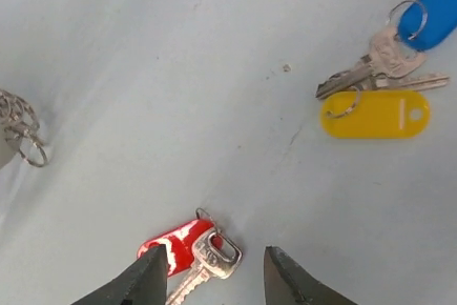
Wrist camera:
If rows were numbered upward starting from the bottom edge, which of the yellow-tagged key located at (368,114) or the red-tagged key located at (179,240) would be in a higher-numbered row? the yellow-tagged key
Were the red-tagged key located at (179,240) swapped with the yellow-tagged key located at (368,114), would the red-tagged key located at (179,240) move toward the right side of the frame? yes
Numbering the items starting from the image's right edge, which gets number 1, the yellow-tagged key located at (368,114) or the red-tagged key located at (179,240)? the yellow-tagged key
